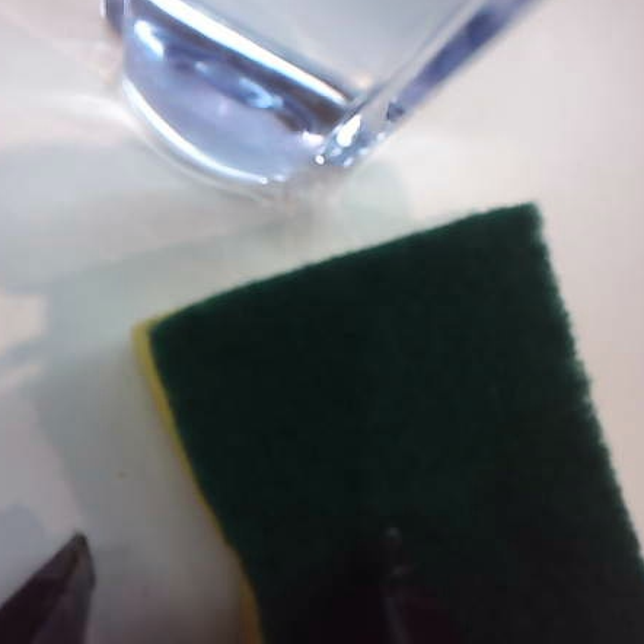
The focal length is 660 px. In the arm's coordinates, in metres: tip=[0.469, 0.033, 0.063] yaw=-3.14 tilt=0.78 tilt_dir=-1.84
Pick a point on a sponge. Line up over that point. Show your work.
Sponge: at (362, 397)
Where the gripper would land: (211, 541)
Offset right in the image ≈ 0.026 m
Offset up in the image ≈ 0.025 m
Image right, in the arm's axes = (cos(yaw), sin(yaw)) = (cos(-3.14), sin(-3.14)) = (-1.000, -0.002)
Image up, in the arm's axes = (-sin(yaw), cos(yaw)) = (0.002, -1.000)
Move = offset right × image right + offset up × image up = 0.026 × (-1.000, -0.002) + 0.025 × (0.002, -1.000) = (-0.026, -0.025) m
Goal = tip + move = (0.469, 0.033) + (-0.026, -0.025) = (0.443, 0.008) m
Length of the move = √((-0.026)² + (-0.025)²) = 0.036 m
Lined up to begin with (within 0.02 m)? 0.036 ≥ 0.02, so no
